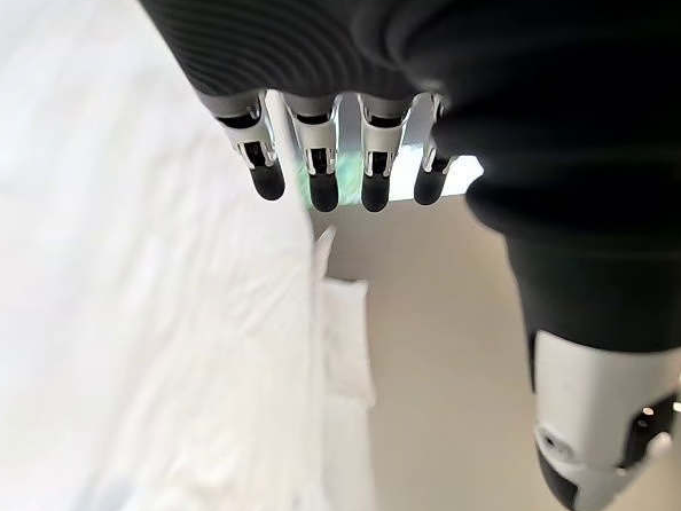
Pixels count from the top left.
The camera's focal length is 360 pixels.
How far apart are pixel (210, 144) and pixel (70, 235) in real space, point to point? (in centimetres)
Approx. 26.1 cm
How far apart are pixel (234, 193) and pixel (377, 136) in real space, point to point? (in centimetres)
Approx. 43.4 cm
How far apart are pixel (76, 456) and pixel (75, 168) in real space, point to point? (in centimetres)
Approx. 16.5 cm
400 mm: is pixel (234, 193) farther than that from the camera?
Yes
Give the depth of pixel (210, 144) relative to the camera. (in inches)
Approx. 17.3 in
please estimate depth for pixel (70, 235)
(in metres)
Approx. 0.208 m
